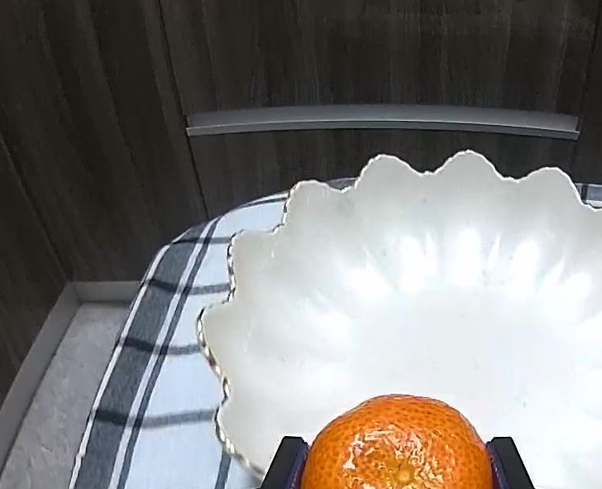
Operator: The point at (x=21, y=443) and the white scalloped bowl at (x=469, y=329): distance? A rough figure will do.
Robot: 92 centimeters
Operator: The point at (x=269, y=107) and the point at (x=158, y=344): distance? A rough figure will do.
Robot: 49 centimeters
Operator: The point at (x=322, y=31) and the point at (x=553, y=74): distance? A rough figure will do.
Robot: 32 centimeters
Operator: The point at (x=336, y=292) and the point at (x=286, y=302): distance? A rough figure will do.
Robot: 4 centimeters
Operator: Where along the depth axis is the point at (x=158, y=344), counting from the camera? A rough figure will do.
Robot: 33 centimeters
